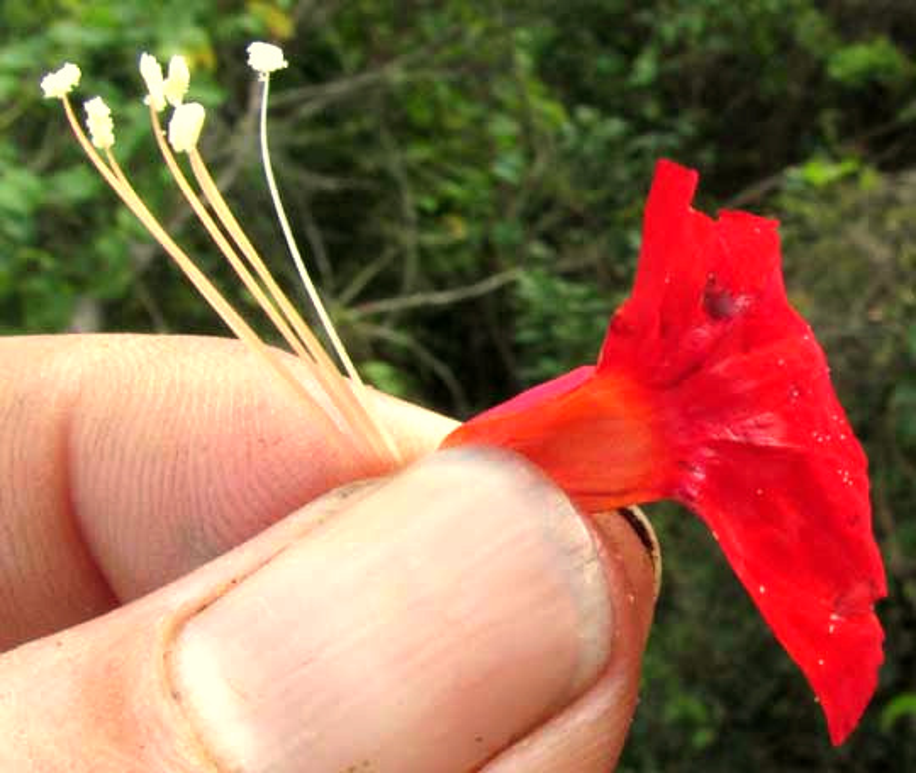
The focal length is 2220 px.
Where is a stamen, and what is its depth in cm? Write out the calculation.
Location: (201, 282)
Opposite edges: (75, 65), (390, 458)
Span in pixels = sqrt((390 - 75)^2 + (458 - 65)^2) = 504 px
Actual span ≈ 1.8 cm
Depth = focal length * actual span / span in pixels = 2220 * 1.8 / 504 = 7.9 cm
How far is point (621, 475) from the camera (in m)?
0.08
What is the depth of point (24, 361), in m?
0.10
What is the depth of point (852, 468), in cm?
7.5
